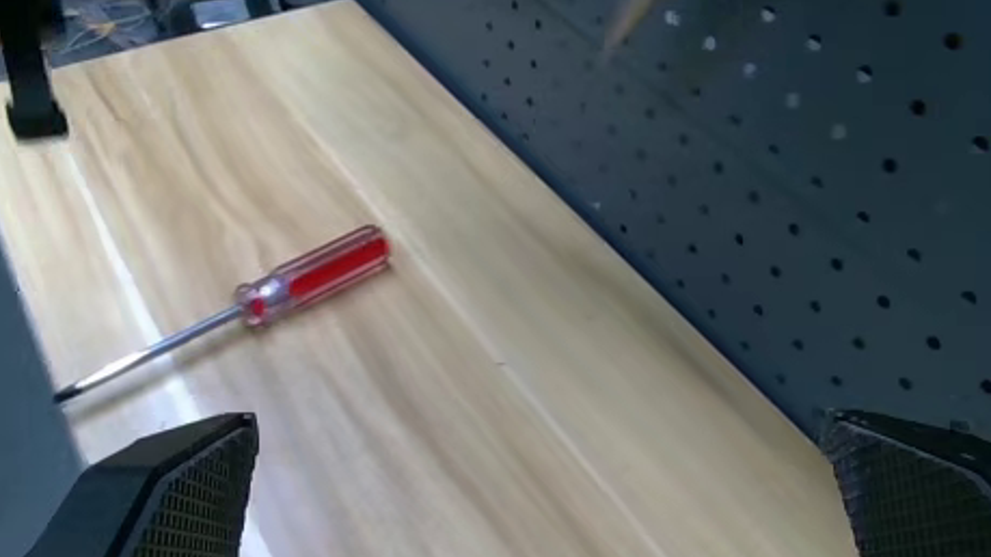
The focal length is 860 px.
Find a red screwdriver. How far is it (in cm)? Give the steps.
Position in the image: (359, 253)
Edge pixels: (55, 401), (388, 241)
Span in pixels = sqrt((388 - 55)**2 + (401 - 241)**2) = 369 px
Actual span ~ 17.8 cm
Distance from the camera = focal length * actual span / span in pixels = 860 * 17.8 / 369 = 41.5 cm
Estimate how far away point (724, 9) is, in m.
0.331
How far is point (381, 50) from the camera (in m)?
0.587
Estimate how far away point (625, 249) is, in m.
0.460
